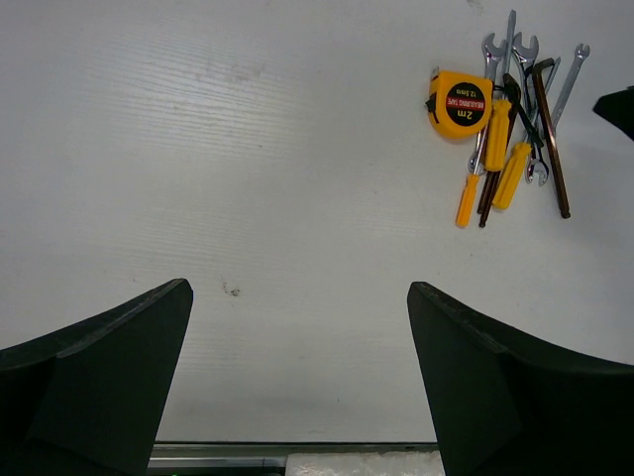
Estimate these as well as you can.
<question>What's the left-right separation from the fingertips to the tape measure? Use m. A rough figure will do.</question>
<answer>right: 0.14 meters</answer>
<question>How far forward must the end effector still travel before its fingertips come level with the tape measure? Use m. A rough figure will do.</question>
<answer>roughly 0.24 meters</answer>
